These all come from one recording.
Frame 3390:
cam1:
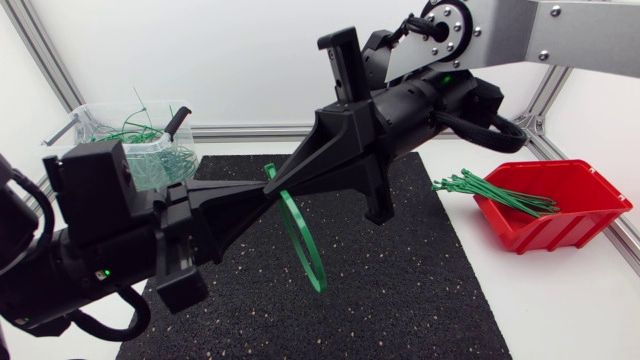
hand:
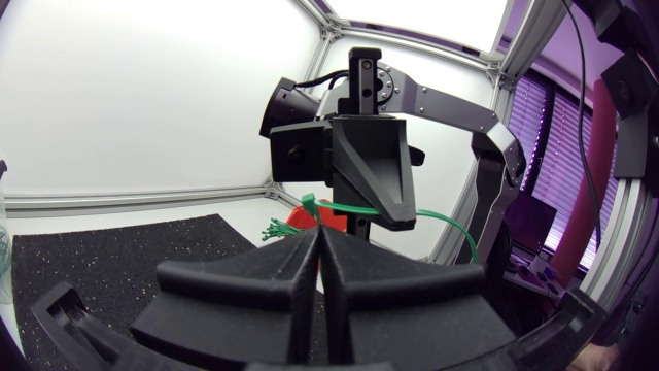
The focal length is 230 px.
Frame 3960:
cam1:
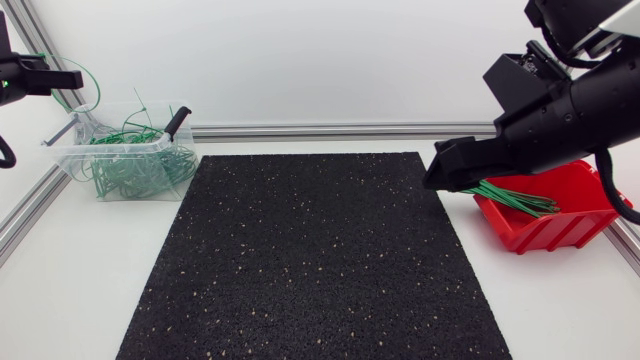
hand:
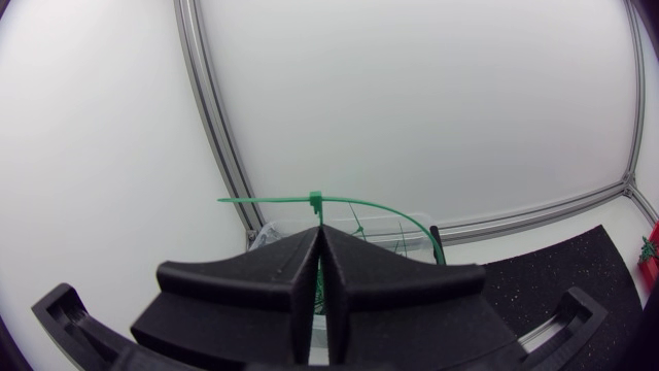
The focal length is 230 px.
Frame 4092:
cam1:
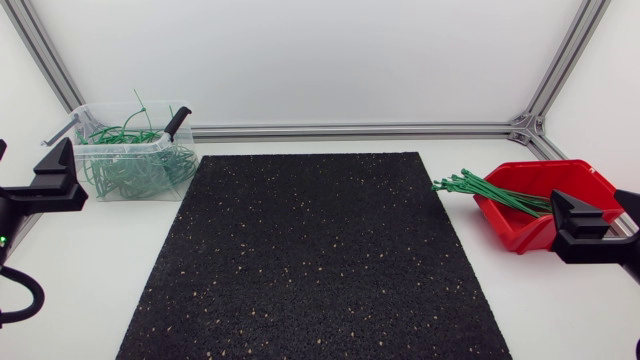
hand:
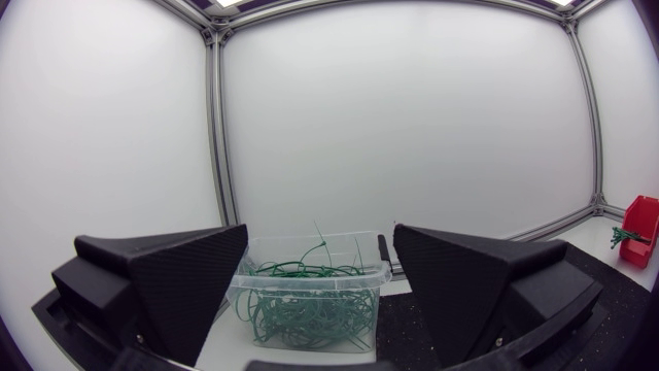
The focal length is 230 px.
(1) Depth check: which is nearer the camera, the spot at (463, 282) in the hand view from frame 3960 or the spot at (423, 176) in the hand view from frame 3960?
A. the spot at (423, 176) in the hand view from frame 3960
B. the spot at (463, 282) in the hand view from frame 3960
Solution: B
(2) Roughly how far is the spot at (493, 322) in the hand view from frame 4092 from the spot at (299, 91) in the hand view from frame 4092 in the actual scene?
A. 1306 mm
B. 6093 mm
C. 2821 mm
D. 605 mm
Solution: D
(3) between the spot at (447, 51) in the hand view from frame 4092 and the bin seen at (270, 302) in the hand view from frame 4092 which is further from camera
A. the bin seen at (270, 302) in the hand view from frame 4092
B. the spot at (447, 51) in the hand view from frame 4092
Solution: B
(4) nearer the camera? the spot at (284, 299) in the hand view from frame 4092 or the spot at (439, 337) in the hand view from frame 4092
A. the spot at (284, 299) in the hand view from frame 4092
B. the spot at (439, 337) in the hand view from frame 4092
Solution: B
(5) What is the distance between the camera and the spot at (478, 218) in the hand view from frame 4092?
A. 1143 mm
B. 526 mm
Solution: B
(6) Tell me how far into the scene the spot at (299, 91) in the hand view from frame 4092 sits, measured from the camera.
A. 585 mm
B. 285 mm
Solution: A
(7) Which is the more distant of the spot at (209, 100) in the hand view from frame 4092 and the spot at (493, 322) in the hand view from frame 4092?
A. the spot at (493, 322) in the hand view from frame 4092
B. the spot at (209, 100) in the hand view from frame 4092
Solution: B
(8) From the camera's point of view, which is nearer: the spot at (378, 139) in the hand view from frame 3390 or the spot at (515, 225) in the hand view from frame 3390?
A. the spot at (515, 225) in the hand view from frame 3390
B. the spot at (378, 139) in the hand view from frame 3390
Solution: B
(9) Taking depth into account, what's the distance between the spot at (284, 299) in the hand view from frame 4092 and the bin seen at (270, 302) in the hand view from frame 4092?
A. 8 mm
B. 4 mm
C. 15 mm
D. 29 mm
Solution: D
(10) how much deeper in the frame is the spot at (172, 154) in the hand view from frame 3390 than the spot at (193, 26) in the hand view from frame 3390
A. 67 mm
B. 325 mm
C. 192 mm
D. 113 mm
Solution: D
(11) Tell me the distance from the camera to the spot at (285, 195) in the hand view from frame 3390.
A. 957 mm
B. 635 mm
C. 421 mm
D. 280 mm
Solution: A
